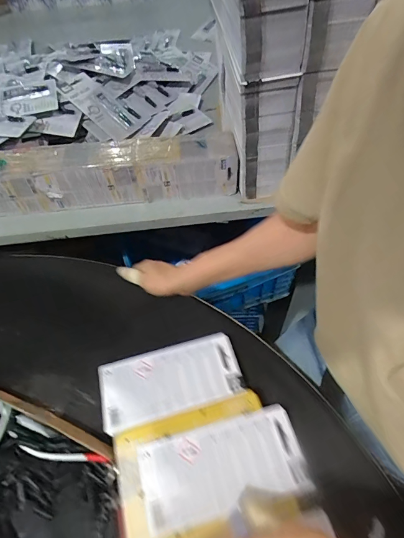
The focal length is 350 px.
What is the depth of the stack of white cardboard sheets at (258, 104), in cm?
59.5
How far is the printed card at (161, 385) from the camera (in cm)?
42.2
